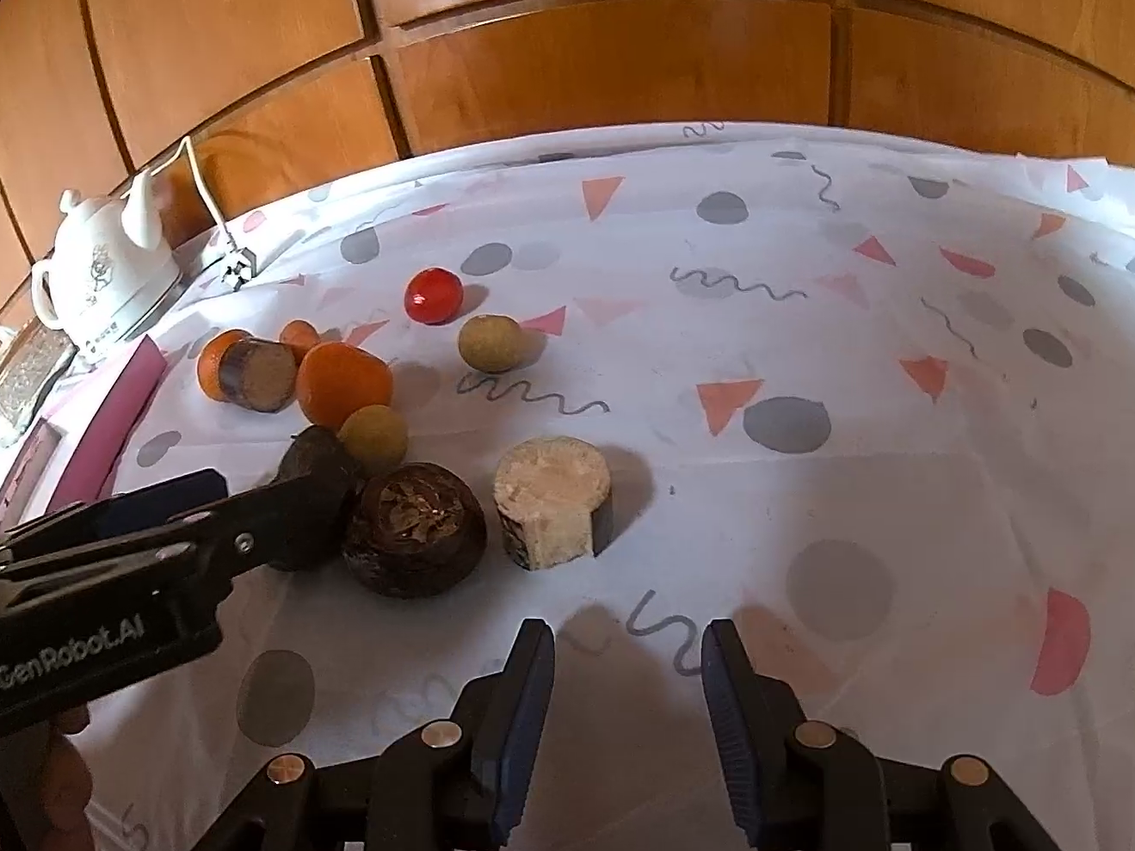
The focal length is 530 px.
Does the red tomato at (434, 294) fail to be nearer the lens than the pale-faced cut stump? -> yes
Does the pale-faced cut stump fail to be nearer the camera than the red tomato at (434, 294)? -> no
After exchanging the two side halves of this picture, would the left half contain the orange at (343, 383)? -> no
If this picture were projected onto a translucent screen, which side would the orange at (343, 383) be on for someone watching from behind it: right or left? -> right
